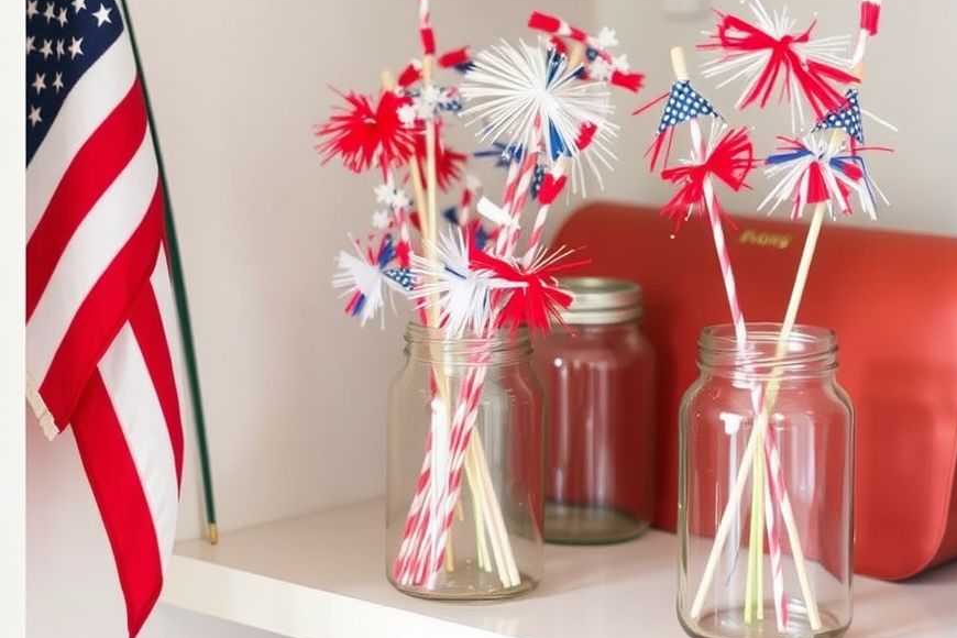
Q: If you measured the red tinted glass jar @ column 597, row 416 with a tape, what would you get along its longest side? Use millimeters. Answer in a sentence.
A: Judging from the image, the red tinted glass jar @ column 597, row 416 is about 133 millimeters long.
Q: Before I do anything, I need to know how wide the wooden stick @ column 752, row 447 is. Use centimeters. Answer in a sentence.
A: The wooden stick @ column 752, row 447 is roughly 0.5 centimeters across.
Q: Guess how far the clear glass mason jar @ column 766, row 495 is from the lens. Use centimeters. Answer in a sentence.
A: In camera coordinates, the clear glass mason jar @ column 766, row 495 has a depth of 120.9 centimeters.
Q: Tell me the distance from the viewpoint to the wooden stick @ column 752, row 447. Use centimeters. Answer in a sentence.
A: Relative to the camera, the wooden stick @ column 752, row 447 sits at a depth of 121.0 centimeters.
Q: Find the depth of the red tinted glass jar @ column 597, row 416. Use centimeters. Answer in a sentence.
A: The red tinted glass jar @ column 597, row 416 appears at a camera distance of 139.1 centimeters.
